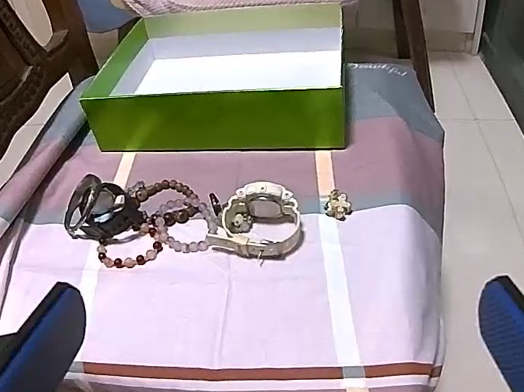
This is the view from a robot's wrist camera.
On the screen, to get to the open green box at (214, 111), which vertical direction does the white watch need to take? up
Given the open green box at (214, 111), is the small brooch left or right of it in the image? right
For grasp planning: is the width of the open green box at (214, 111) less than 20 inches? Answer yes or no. yes
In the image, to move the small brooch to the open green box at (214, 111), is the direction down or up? up
